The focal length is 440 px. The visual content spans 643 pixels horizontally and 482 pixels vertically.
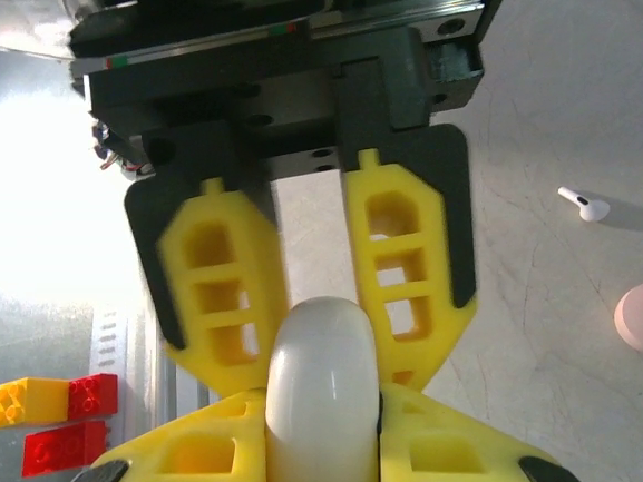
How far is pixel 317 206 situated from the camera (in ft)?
1.183

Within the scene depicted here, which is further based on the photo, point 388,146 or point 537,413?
point 537,413

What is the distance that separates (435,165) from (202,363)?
0.066m

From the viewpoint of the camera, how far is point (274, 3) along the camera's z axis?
8.9 cm

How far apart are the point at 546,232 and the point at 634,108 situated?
10.8cm

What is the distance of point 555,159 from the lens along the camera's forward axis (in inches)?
12.19

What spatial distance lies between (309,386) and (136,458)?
2.8cm

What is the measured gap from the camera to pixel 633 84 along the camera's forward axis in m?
0.310

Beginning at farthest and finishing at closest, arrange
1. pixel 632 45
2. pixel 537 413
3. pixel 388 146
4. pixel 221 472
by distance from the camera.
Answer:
pixel 632 45 > pixel 537 413 > pixel 388 146 > pixel 221 472

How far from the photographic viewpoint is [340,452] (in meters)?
0.070

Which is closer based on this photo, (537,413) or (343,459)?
(343,459)

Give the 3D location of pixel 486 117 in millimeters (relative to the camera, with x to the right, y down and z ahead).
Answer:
(127, -95, 339)

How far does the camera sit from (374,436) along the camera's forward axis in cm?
7.4

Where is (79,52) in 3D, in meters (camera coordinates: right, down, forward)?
(-0.052, -0.041, 0.094)

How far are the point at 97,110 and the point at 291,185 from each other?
28.5 centimetres

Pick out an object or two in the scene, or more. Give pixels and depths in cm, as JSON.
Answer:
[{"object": "earbud", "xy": [584, 205], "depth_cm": 28.1}]

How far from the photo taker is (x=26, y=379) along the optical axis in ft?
1.053

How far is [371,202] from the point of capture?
9.1cm
